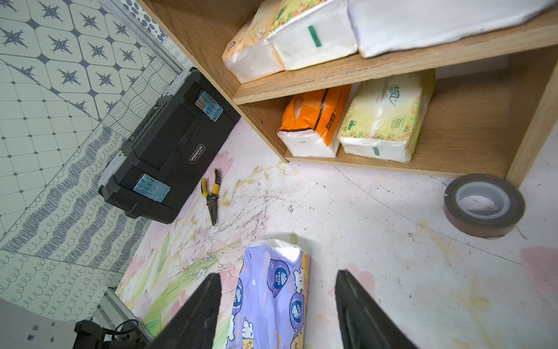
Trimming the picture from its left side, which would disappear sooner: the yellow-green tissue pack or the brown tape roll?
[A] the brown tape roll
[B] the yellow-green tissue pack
B
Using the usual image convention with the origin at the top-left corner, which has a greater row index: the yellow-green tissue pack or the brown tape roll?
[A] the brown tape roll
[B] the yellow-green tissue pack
A
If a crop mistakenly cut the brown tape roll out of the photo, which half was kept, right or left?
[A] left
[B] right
A
